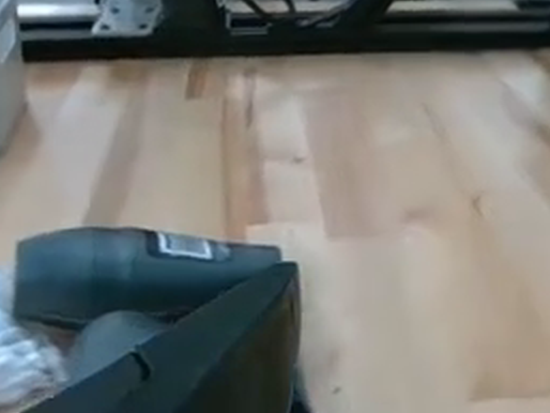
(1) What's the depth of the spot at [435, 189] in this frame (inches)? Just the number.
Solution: 16.3
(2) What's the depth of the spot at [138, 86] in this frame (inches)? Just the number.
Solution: 22.6
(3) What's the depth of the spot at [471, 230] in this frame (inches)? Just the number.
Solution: 14.7
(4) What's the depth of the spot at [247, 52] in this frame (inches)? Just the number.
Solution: 24.8
